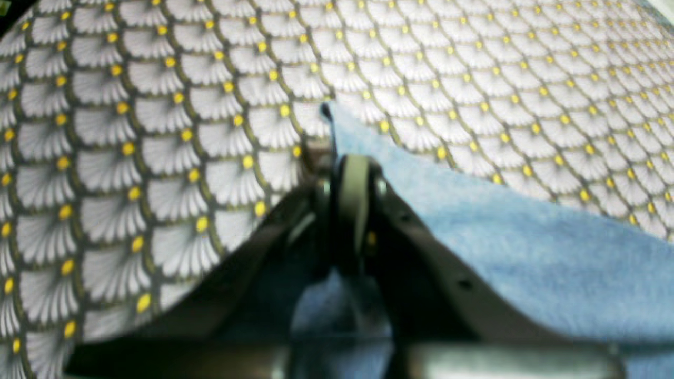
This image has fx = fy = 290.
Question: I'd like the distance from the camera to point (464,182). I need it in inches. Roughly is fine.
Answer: Around 6 in.

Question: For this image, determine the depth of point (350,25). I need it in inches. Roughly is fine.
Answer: Around 8 in.

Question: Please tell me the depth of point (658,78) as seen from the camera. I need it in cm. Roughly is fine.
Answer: Around 25 cm.

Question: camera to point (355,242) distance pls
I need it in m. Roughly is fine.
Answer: Around 0.10 m.

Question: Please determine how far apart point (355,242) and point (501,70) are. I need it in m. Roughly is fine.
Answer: Around 0.20 m.

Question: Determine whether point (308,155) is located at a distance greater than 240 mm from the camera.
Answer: No.

